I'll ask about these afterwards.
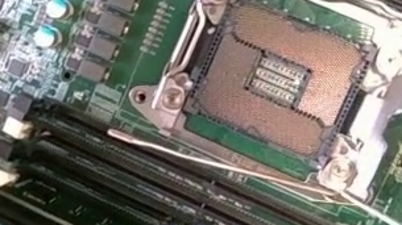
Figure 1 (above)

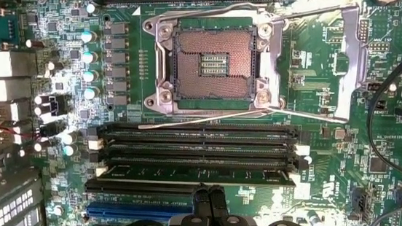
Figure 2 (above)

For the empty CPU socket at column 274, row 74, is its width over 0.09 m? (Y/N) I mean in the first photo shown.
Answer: N
